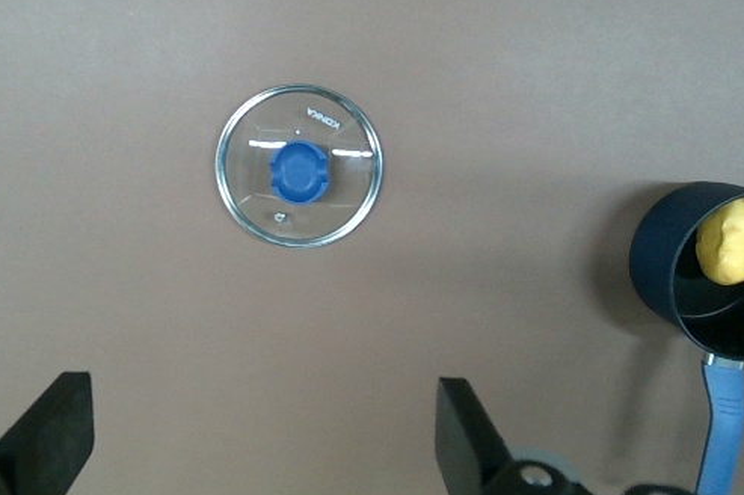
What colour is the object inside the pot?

Yellow

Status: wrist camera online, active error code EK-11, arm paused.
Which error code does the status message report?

The status message reports error code EK-11.

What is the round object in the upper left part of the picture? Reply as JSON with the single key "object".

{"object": "glass lid"}

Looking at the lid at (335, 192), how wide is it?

Around 17.2 centimetres

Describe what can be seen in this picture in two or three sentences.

A round glass lid with a blue knob lies on a plain greyish-brown surface. At the right edge is a dark blue pot with a lighter blue handle, partly out of view, with a yellow object inside it. Black gripper fingers reach in from the bottom of the picture.

